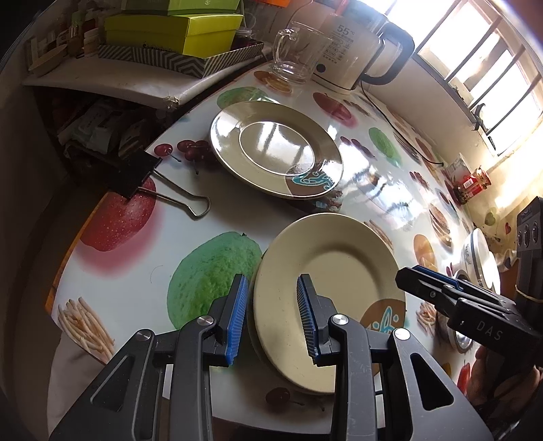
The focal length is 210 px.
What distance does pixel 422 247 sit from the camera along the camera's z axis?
0.25m

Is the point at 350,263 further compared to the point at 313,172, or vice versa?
the point at 313,172

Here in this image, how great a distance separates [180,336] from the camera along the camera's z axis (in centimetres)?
6.5

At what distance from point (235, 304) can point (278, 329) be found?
1.68 inches

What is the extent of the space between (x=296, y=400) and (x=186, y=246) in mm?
151

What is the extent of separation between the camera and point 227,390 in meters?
0.11

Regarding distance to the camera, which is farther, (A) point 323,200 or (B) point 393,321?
(A) point 323,200

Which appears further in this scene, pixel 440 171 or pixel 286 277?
pixel 440 171

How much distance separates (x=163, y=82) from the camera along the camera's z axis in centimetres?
22.3

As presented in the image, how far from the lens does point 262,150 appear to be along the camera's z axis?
20.4 centimetres

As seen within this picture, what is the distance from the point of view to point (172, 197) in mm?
160

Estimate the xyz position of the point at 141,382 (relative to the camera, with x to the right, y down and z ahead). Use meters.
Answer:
(-0.040, 0.048, 0.042)

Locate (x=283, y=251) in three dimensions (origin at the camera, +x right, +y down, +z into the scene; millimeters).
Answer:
(9, 16, 139)

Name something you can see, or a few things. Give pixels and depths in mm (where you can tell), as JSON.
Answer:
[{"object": "kettle", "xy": [353, 51]}, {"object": "black binder clip", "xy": [135, 173], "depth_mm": 155}, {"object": "blue band", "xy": [474, 258]}, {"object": "glass mug", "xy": [295, 54]}, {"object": "matching plate", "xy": [277, 149], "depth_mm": 211}]

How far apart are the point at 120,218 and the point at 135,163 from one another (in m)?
0.06

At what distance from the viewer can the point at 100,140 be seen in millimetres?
382

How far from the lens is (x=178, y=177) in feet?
0.56

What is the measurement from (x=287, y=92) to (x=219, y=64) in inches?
5.01
